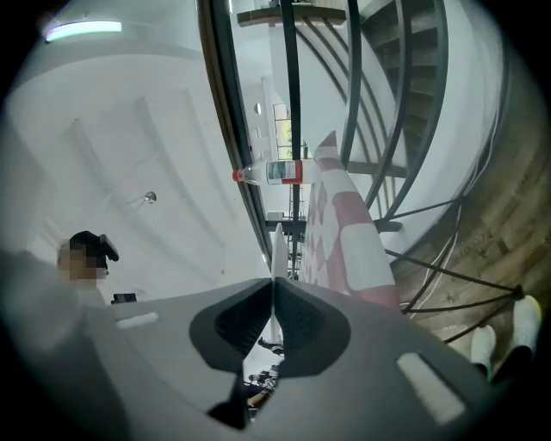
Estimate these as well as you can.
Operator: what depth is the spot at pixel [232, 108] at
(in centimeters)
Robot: The camera sees the spot at pixel [232, 108] at a depth of 32.9 cm.
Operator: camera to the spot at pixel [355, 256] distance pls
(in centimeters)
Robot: The spot at pixel [355, 256] lies at roughly 13.2 cm from the camera.
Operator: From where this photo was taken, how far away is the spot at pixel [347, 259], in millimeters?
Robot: The spot at pixel [347, 259] has a depth from the camera of 140 mm.
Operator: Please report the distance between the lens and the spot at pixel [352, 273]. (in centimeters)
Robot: Looking through the camera, the spot at pixel [352, 273] is about 12.5 cm away.
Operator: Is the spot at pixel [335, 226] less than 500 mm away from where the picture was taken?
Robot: yes
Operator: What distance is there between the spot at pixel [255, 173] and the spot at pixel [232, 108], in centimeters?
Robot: The distance separating the spot at pixel [255, 173] and the spot at pixel [232, 108] is roughly 23.7 cm.
